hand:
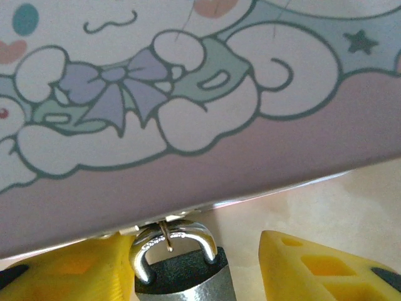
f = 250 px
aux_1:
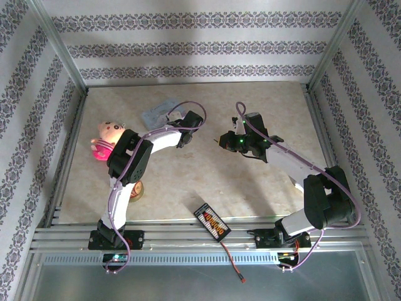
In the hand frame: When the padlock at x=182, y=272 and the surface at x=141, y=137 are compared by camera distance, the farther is the padlock at x=182, y=272.
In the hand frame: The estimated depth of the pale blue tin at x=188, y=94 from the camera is 43 mm.
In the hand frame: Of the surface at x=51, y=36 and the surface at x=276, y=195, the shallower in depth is the surface at x=51, y=36.
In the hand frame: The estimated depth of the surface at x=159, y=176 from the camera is 40 mm.
